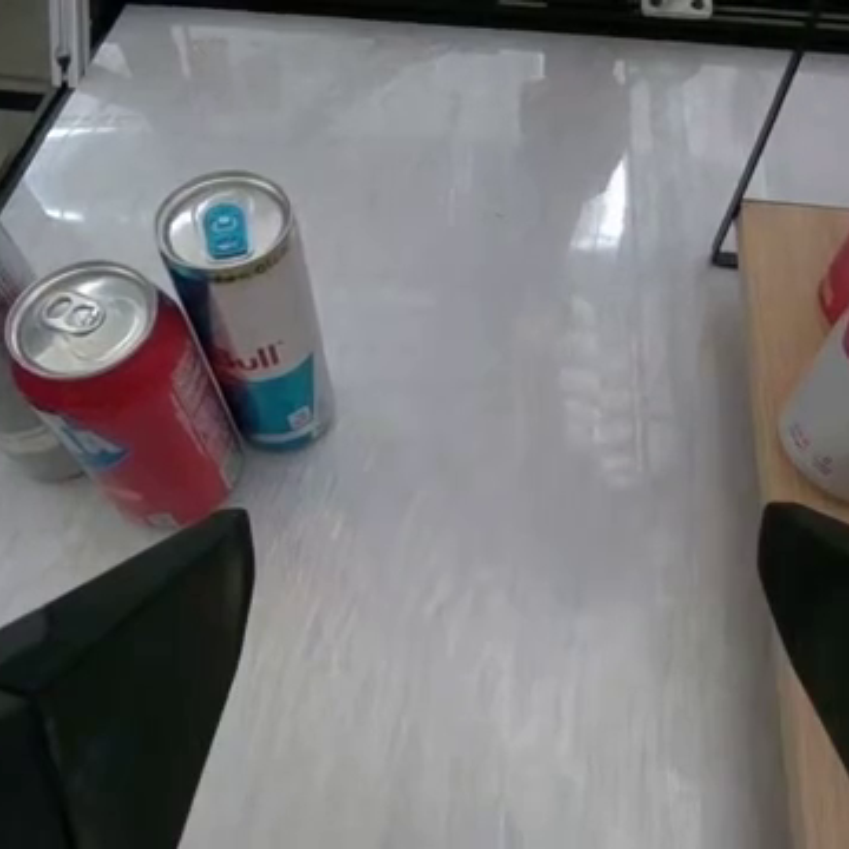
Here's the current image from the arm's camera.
If an object at the centre and the slim silver-and-blue aluminium can located at (x=225, y=227) were listed from left to right, would the slim silver-and-blue aluminium can located at (x=225, y=227) be listed after or before the centre object?
[A] before
[B] after
-> A
Relative to the slim silver-and-blue aluminium can located at (x=225, y=227), is a rightward gripper move in the camera view a move toward or away from it?
[A] away from
[B] toward
-> A
Which border of the image, right or left, is farther from the red can located at (x=109, y=362)?
[A] left
[B] right
-> B
